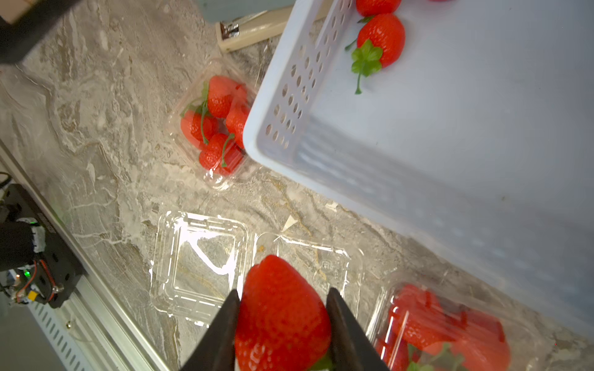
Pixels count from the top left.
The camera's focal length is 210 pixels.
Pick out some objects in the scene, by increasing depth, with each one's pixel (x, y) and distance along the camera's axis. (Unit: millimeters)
1. clear plastic container: [414, 325]; 158 mm
2. white plastic basket: [475, 146]; 180 mm
3. clear plastic container: [208, 146]; 211 mm
4. clear plastic container: [198, 260]; 248 mm

